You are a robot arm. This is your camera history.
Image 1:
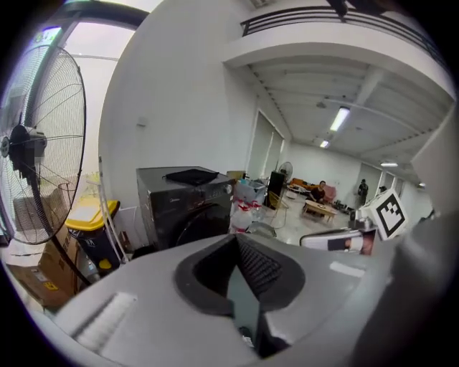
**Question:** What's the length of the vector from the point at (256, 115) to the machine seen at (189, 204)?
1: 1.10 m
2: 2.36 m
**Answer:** 2: 2.36 m

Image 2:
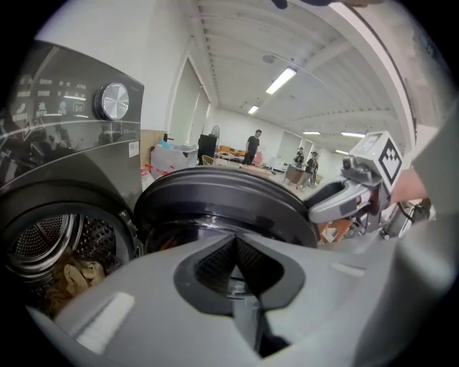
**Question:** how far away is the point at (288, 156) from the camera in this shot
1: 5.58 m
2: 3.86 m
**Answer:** 1: 5.58 m

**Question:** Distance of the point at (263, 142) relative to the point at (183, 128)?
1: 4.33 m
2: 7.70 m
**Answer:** 1: 4.33 m

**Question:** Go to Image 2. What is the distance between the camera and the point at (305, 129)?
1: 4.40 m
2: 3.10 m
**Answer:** 1: 4.40 m

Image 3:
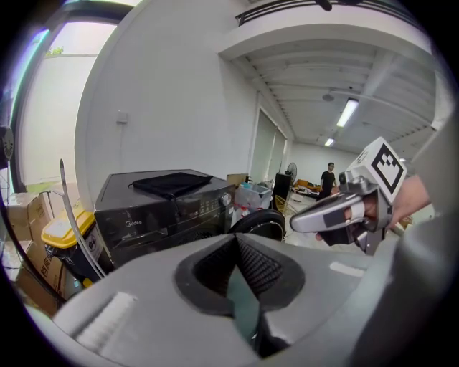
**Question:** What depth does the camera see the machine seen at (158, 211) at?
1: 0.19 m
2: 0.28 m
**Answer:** 2: 0.28 m

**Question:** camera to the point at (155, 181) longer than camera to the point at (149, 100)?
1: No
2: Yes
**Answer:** 1: No

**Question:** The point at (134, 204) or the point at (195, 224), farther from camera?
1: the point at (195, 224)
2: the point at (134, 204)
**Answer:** 1: the point at (195, 224)

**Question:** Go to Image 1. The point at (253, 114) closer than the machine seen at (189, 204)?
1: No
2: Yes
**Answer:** 1: No

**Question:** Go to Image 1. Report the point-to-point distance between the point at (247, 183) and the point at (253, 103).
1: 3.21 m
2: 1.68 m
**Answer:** 2: 1.68 m

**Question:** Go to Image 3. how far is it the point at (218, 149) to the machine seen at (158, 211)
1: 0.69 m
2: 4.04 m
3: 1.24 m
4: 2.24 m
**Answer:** 3: 1.24 m

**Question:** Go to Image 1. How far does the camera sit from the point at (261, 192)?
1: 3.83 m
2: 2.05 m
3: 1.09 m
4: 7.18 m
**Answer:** 2: 2.05 m

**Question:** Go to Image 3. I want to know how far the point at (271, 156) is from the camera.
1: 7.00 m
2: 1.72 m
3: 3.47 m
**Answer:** 3: 3.47 m

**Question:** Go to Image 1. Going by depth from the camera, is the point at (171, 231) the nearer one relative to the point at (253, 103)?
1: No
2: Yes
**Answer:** 2: Yes

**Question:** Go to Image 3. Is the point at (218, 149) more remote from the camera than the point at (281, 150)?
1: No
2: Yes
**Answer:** 1: No

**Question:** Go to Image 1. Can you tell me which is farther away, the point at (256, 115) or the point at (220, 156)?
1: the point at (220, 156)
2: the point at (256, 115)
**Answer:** 2: the point at (256, 115)

